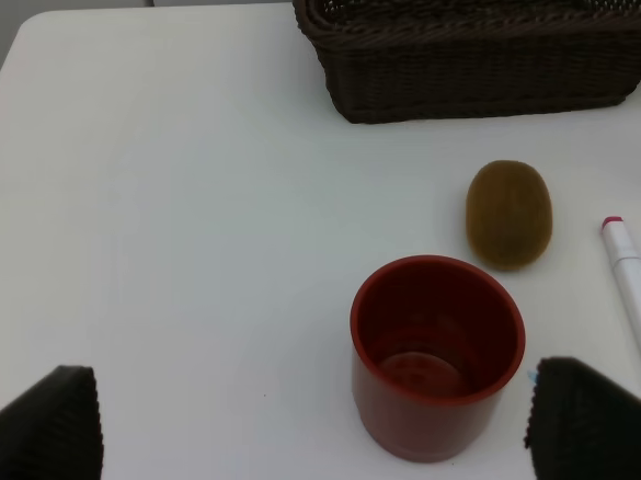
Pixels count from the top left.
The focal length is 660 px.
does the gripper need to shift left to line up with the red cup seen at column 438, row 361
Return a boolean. false
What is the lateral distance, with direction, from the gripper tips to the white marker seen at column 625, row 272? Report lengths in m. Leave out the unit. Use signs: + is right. 0.208
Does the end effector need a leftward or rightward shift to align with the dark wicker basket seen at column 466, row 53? right
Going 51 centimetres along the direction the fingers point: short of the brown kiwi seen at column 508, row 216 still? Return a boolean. false
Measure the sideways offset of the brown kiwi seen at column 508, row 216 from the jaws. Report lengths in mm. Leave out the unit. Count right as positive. 138
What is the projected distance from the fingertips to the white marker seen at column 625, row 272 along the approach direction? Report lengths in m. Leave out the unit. 0.278
